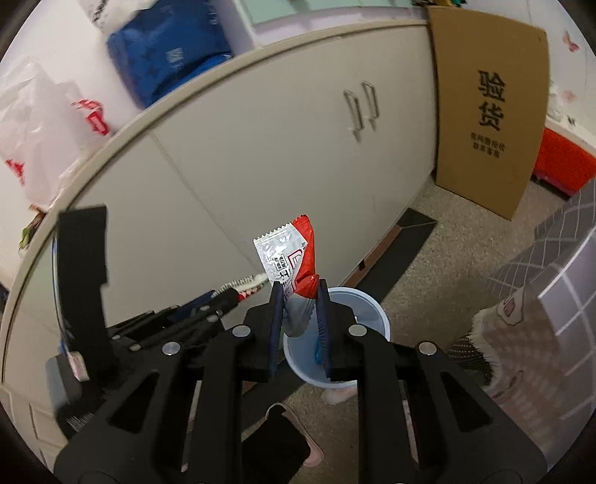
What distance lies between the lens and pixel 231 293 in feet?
0.62

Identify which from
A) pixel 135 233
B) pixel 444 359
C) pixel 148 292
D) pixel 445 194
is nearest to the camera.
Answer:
pixel 444 359

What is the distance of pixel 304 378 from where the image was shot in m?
0.42

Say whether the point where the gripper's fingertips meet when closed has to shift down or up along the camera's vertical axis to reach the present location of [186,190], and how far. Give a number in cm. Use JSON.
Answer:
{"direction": "up", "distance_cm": 9.3}

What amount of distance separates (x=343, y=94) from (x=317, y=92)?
74mm

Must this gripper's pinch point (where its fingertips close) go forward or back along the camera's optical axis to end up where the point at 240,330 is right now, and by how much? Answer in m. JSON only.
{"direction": "back", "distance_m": 0.055}

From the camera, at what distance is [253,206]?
39.1 cm

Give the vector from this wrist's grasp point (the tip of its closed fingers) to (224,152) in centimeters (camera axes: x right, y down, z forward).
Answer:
(-11.0, -15.1, 18.2)

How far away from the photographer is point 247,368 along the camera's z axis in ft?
0.20

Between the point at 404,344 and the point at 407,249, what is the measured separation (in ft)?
1.21

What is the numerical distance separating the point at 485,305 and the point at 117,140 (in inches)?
40.09

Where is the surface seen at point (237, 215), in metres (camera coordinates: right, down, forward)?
(-0.103, -0.026, 0.376)

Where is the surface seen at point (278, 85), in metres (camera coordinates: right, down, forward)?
(-0.032, -0.230, 0.312)

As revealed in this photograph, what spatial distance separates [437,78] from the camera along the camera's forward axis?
2.118ft

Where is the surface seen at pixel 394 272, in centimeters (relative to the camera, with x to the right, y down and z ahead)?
(35.3, 15.7, 79.2)

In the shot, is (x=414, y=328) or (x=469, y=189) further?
(x=469, y=189)

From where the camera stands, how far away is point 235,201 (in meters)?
0.36

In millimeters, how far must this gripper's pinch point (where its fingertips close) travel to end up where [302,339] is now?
527

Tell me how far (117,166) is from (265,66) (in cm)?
25.2

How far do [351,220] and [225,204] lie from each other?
375 mm

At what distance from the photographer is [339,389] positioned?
0.55 metres

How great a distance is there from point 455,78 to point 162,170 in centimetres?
91.2

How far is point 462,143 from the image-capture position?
711 mm

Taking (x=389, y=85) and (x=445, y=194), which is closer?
(x=389, y=85)

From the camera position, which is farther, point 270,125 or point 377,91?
point 377,91

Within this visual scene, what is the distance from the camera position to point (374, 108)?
1.549ft

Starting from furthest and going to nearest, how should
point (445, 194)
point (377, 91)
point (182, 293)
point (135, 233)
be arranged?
point (445, 194) > point (377, 91) > point (182, 293) > point (135, 233)
